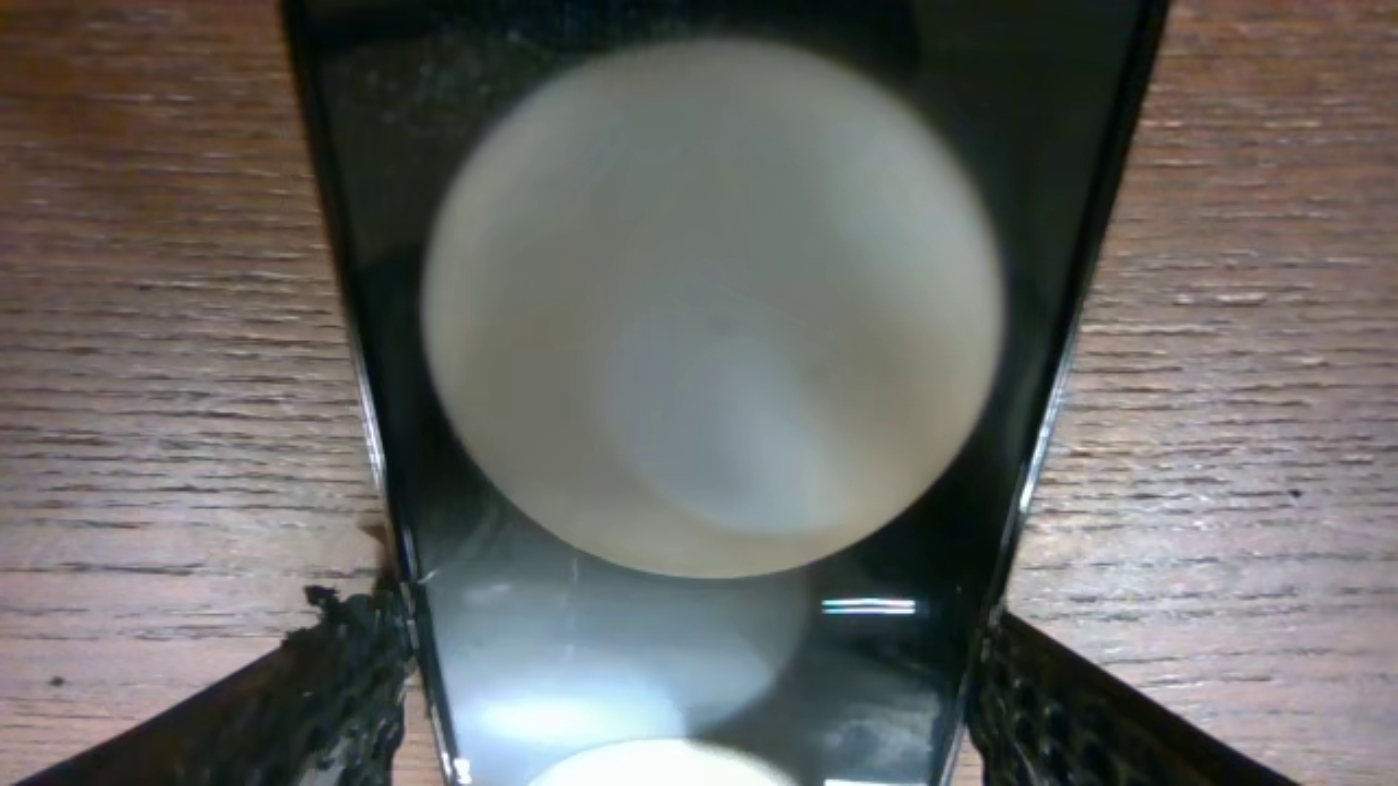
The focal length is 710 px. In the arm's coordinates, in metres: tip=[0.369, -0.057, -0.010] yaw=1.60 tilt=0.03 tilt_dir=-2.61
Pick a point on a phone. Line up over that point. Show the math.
Phone: pixel (798, 667)
Where the gripper would land: (693, 645)
Error right in the image ≈ 0.014 m
Error up in the image ≈ -0.002 m
Image right, in the arm's axes = (cos(yaw), sin(yaw)) = (cos(1.60), sin(1.60)) = (-0.029, 1.000)
Image up, in the arm's axes = (-sin(yaw), cos(yaw)) = (-1.000, -0.029)
Move = error right * image right + error up * image up = 0.014 * (-0.029, 1.000) + (-0.002) * (-1.000, -0.029) = (0.002, 0.014) m
Target = tip + move = (0.369, -0.057) + (0.002, 0.014) = (0.371, -0.043) m
Distance to move = sqrt(0.002^2 + 0.014^2) = 0.014 m
Lined up before moving (within 0.02 m)? 0.014 < 0.02, so yes
